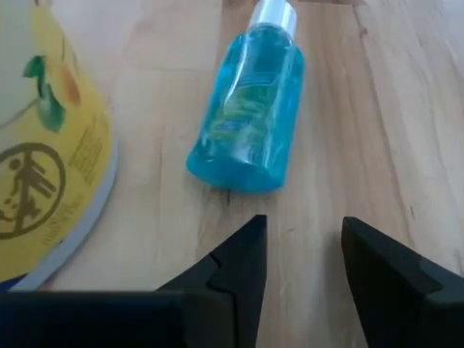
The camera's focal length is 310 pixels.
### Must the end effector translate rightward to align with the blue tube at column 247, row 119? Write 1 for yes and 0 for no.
0

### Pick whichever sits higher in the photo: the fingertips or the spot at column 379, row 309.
the fingertips

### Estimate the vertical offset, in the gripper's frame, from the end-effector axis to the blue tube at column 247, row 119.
up: 1.4 inches

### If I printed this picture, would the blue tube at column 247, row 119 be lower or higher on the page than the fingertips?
higher

